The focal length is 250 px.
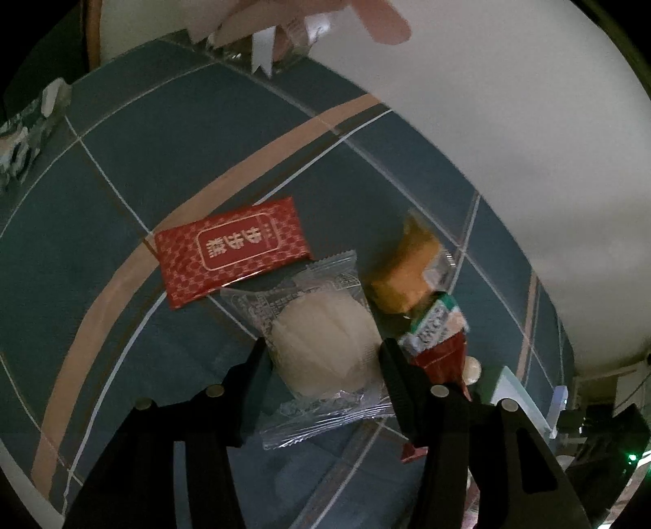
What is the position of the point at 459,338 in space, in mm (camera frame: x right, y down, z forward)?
(91, 40, 148)

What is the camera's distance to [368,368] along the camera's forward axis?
0.101m

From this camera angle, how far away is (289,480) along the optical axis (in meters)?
0.144

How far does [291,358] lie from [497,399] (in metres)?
0.303

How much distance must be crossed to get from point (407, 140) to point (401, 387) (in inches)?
13.52

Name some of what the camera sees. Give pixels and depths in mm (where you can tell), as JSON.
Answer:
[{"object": "clear wrapper", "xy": [321, 342]}, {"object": "blue plaid cloth", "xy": [162, 162], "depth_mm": 172}, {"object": "flat red packet", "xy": [233, 250], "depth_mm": 172}]

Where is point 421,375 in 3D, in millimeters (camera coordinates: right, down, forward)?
(35, 35, 81)

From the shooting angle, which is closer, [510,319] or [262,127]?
[262,127]

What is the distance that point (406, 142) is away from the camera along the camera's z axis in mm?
306

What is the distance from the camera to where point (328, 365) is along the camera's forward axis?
0.323 feet

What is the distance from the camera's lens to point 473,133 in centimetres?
28.1

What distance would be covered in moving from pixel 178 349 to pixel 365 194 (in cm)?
22.0

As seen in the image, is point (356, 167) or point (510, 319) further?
point (510, 319)

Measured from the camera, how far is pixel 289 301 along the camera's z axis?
0.114 meters

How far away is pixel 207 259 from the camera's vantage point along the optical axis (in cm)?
16.3

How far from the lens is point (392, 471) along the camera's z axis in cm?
17.3

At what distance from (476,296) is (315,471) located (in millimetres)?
261

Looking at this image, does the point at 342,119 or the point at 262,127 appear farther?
the point at 342,119
